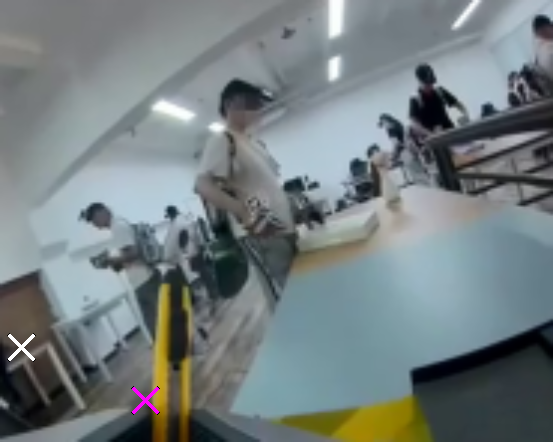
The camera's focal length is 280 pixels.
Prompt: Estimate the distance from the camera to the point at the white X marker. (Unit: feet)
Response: 5.3

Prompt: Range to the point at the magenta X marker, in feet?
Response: 5.5

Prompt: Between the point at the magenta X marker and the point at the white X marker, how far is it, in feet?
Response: 4.5

